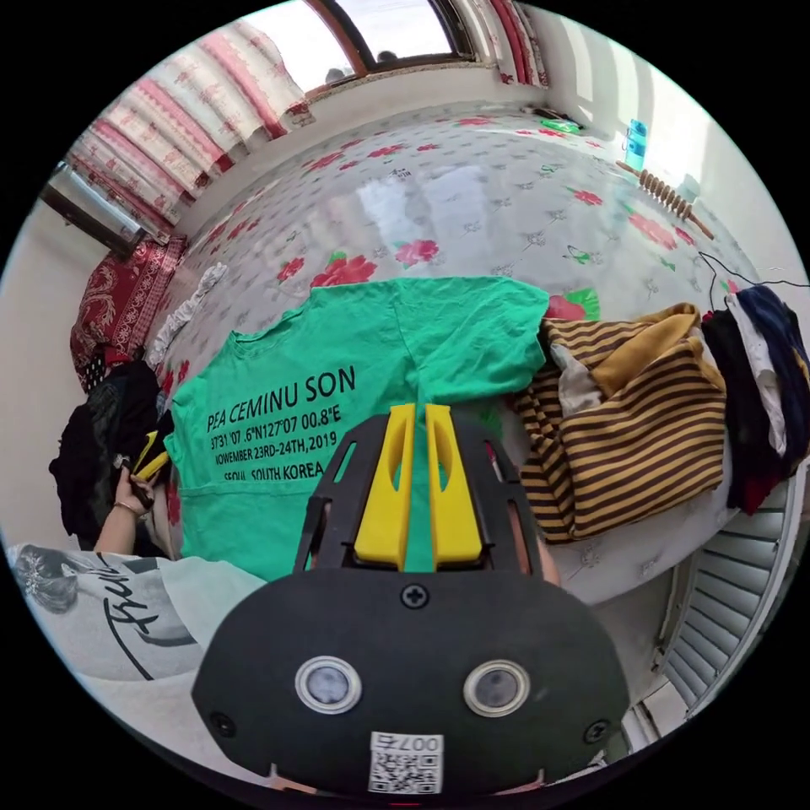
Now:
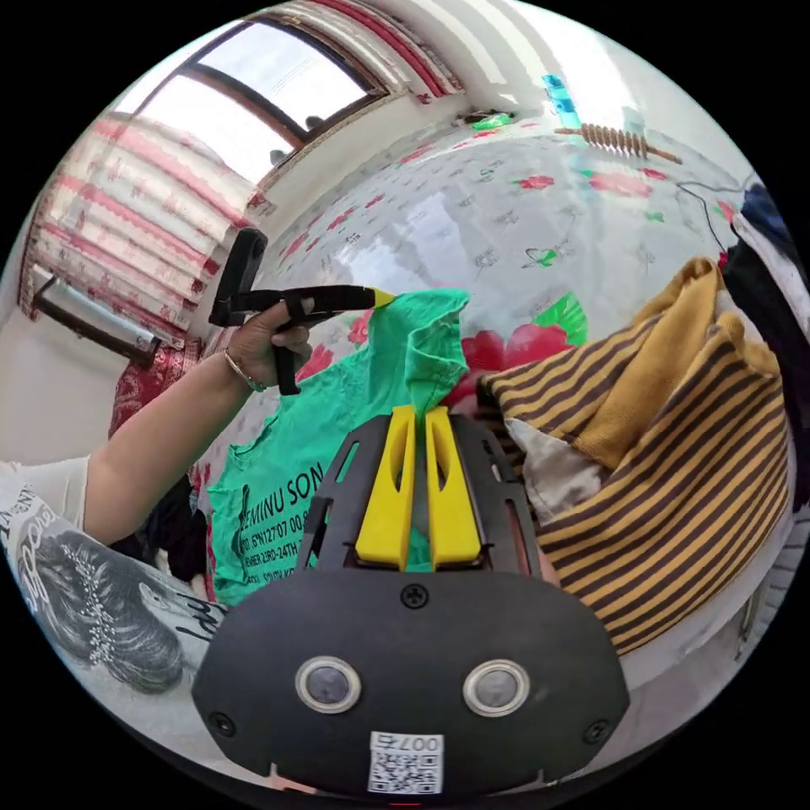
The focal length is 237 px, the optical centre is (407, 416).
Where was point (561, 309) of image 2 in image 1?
[584, 296]
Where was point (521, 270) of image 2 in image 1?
[561, 258]
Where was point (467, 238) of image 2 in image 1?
[521, 215]
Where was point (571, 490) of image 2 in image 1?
[585, 401]
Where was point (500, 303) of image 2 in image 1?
[541, 274]
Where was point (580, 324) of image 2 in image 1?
[595, 310]
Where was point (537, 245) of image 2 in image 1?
[576, 245]
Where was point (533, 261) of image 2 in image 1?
[571, 255]
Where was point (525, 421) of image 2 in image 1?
[565, 347]
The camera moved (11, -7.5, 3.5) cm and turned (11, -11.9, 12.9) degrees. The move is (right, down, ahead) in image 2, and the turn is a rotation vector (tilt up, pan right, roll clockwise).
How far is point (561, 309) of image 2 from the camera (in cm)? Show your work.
Same point in image 1: (584, 296)
Lens distortion: too large to triangulate
Estimated depth ≈ 21.5 cm
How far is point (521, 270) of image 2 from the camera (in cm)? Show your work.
Same point in image 1: (561, 258)
Lens distortion: too large to triangulate
Estimated depth ≈ 25.5 cm
